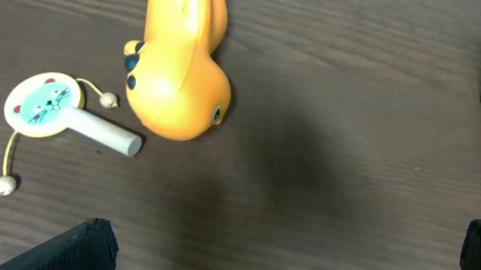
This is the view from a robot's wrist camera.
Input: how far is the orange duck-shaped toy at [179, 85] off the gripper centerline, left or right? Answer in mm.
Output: left by 62 millimeters
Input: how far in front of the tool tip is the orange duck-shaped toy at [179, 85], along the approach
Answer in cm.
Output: 13.3 centimeters
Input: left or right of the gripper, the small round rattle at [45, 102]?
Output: left
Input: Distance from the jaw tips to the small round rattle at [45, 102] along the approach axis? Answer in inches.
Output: 6.5 inches
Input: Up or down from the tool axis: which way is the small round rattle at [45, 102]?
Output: down
